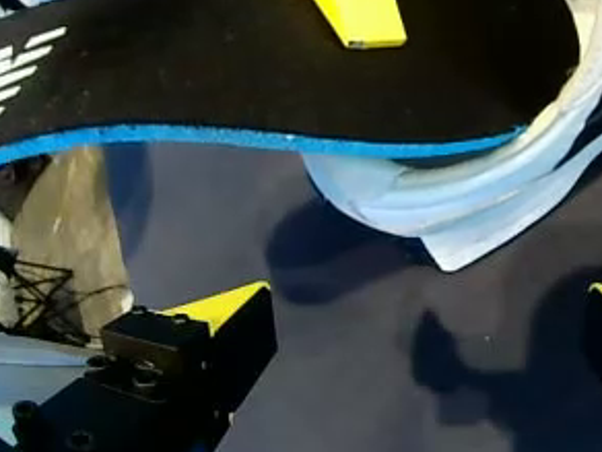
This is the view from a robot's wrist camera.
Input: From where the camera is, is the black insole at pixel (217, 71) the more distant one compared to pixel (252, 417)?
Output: No
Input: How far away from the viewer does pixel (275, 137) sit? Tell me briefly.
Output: The depth is 0.095 m.
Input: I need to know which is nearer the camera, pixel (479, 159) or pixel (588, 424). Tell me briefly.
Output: Looks like pixel (479, 159).
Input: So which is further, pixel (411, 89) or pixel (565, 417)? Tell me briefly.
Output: Pixel (565, 417) is deeper.
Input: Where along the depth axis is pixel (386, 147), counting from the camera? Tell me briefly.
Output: 0.101 m or so.
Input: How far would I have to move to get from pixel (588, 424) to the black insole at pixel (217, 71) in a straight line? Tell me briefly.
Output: Roughly 0.219 m.
